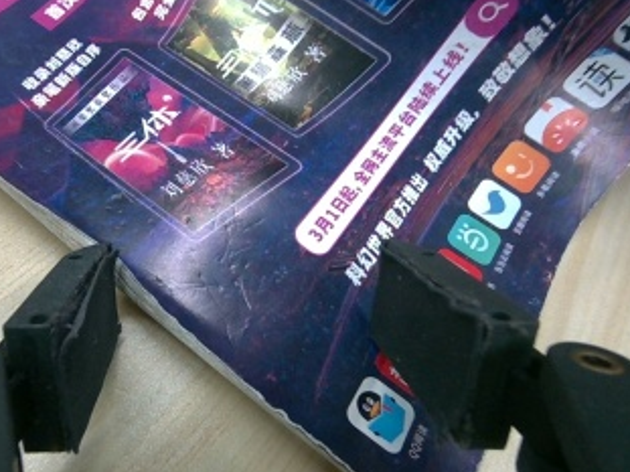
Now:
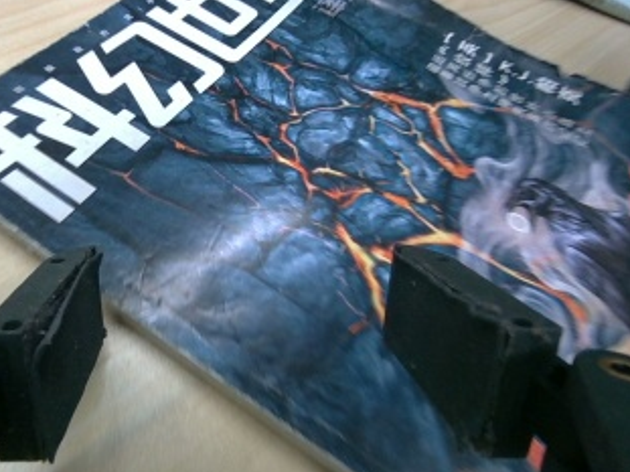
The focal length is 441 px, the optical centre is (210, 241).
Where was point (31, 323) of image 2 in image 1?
on the gripper
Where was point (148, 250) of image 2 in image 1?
moved
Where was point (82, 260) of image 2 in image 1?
on the gripper
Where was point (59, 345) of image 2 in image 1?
on the gripper
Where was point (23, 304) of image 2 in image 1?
on the gripper
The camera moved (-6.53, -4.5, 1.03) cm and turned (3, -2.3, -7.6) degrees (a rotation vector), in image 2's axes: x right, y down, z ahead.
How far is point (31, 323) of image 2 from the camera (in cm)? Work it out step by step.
In image 1: it moves with the camera, so can't triangulate
Depth ≈ 6.4 cm
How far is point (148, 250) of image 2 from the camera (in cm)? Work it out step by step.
In image 1: it moved, so can't triangulate
Depth ≈ 12.0 cm
